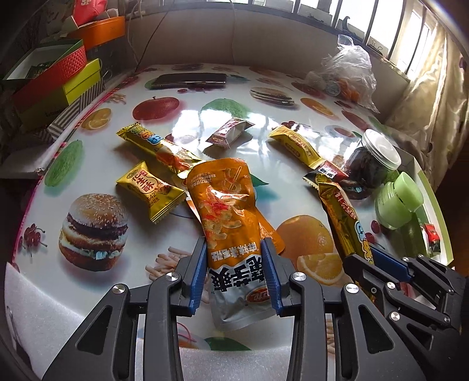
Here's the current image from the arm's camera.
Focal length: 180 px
Which is nearer to bumping into the top border of the picture: the orange-and-silver foil snack pouch located at (227, 216) or the long gold bar wrapper located at (159, 147)? Answer: the long gold bar wrapper
Which would a tape measure from the camera show a bigger reading for, the orange-and-silver foil snack pouch located at (227, 216) or the long gold bar wrapper located at (159, 147)? Answer: the long gold bar wrapper
Hauling the orange-and-silver foil snack pouch located at (227, 216) over to the small square gold candy packet located at (150, 189), which side of the orange-and-silver foil snack pouch located at (227, 216) is the trailing side, right or left? Answer: right
Poking the small square gold candy packet located at (150, 189) so it moves toward the image's vertical centre line: right or left side? Answer: left
If the only one of the orange-and-silver foil snack pouch located at (227, 216) and the long gold bar wrapper located at (159, 147) left unmoved is the one nearest the lens, is the long gold bar wrapper located at (159, 147) left unmoved? Answer: no
